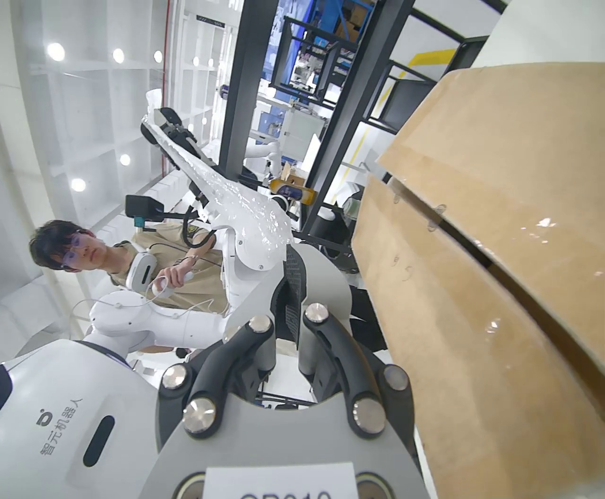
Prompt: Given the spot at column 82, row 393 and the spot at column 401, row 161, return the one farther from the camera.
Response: spot at column 82, row 393

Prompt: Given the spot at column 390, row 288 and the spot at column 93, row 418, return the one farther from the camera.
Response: spot at column 93, row 418

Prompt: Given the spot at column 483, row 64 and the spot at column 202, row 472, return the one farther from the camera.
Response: spot at column 483, row 64

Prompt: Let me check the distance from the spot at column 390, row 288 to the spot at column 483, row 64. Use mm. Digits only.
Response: 485

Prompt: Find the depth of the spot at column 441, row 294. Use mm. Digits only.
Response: 160

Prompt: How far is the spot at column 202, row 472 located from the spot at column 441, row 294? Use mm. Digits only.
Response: 169

